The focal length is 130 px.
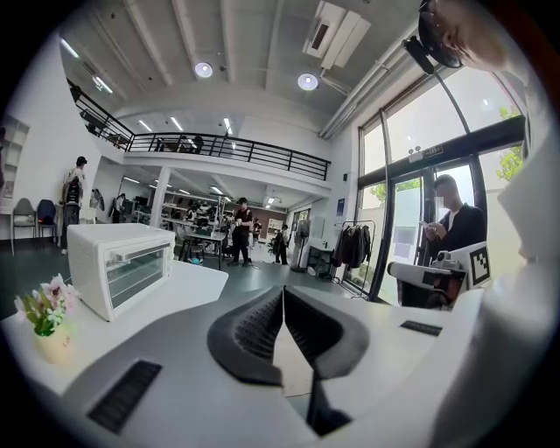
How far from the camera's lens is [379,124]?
2485 mm

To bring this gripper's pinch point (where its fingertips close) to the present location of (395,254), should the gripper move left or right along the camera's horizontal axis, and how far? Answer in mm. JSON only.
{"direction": "right", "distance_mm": 2042}

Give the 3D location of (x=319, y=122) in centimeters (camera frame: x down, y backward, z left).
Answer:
(-343.8, -379.2, -135.7)

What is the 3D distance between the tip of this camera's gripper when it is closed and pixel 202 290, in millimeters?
672

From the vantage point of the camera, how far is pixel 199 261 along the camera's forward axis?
1.975 metres

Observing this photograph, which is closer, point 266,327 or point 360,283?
point 266,327

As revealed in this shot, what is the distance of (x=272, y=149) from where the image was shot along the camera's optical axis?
12.467ft

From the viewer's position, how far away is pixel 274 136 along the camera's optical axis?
382.0 cm

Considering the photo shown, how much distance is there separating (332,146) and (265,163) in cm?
245.8

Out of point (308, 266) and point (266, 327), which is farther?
point (308, 266)

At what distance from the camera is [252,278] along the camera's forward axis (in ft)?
8.578

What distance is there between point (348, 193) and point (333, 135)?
8.580ft

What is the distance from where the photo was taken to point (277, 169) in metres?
3.494

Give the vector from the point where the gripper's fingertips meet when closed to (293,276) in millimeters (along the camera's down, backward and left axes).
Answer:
(1289, -3075, -329)

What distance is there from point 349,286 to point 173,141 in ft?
22.957

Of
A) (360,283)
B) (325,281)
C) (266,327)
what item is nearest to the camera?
(266,327)

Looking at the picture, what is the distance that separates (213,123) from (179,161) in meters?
3.135

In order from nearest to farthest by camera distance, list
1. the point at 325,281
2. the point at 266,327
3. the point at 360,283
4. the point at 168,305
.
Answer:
the point at 266,327, the point at 168,305, the point at 360,283, the point at 325,281

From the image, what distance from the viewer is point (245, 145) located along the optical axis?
3666mm

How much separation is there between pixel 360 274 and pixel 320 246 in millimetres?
1303

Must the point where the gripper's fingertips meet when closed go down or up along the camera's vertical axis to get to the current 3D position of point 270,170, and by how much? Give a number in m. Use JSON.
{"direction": "up", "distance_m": 1.508}

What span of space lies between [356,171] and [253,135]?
3.283 meters

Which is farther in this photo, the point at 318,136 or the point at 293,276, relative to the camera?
the point at 318,136

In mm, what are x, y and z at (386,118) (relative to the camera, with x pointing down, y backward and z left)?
(-2482, -2116, -2514)

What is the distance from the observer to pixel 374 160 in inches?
105.83

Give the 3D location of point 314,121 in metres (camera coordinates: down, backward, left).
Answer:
(-3.483, -3.777, -1.172)

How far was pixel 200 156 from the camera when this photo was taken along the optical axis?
10.506 feet
